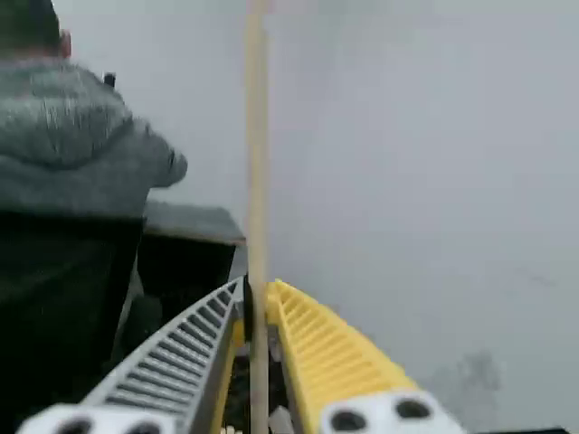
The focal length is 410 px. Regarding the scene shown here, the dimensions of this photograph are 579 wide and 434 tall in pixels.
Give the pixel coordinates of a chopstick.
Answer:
(256, 155)

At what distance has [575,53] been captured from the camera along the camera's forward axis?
0.529 meters

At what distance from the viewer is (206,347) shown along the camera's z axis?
95 mm

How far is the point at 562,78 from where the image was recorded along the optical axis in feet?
1.776

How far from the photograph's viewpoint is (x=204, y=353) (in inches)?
3.70

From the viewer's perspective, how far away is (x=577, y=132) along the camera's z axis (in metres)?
0.525
